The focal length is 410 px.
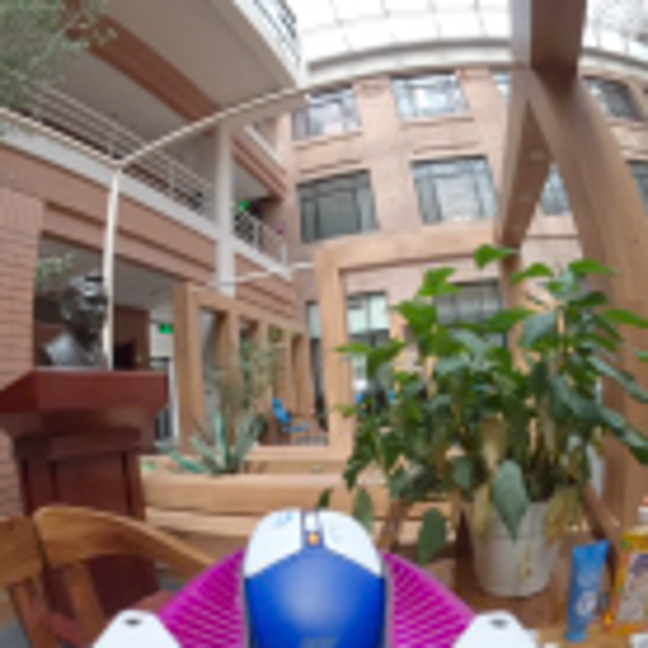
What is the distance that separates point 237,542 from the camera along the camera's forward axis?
1612 millimetres

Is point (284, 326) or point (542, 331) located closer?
point (542, 331)

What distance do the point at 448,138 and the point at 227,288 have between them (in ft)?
18.523

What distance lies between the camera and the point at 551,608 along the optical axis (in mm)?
647

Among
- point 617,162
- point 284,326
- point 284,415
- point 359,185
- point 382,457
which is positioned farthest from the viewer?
point 359,185

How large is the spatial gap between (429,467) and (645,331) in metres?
1.120

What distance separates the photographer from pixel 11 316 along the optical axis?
1.632 metres

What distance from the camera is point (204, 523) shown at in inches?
72.55

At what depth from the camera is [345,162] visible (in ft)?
30.166

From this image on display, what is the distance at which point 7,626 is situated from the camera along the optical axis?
0.996 metres

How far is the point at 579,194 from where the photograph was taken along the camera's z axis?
1.561 meters

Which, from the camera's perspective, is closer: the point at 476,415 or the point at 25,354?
the point at 476,415

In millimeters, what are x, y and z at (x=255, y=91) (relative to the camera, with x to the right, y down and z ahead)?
(-1238, -4611, 6970)

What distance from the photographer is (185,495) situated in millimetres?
2271

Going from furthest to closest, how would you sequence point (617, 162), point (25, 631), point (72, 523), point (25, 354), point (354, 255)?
1. point (354, 255)
2. point (25, 354)
3. point (617, 162)
4. point (72, 523)
5. point (25, 631)

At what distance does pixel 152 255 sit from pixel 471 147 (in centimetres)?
655.6

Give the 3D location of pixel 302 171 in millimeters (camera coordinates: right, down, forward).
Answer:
(-485, -3807, 9661)

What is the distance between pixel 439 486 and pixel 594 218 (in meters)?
1.363

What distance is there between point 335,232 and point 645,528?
9.168 meters

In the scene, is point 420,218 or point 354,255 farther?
point 420,218

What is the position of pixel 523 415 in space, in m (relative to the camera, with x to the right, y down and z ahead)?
(0.500, 0.208, 0.921)

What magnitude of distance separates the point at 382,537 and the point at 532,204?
3.337m

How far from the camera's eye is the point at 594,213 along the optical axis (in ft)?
4.789
